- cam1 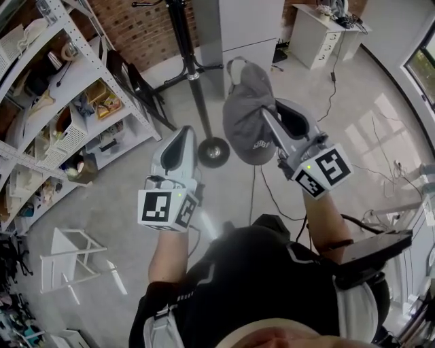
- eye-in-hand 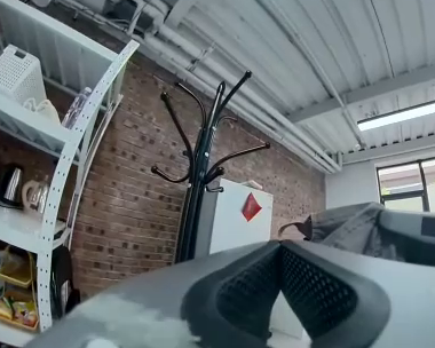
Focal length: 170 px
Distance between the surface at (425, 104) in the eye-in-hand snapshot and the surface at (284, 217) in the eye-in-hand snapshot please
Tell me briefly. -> Estimated: 2.245 meters.
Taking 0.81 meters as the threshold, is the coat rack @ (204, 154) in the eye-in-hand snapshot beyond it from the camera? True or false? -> False
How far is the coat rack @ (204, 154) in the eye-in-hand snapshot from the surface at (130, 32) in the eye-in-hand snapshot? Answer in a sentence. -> The distance is about 1.441 meters.
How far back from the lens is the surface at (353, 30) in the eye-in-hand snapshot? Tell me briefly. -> 0.857 meters from the camera.
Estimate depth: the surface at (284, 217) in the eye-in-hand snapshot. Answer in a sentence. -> It's roughly 2.261 meters from the lens.
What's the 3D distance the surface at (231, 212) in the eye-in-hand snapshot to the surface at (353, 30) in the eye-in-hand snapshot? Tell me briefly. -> Straight line: 1.795 meters.
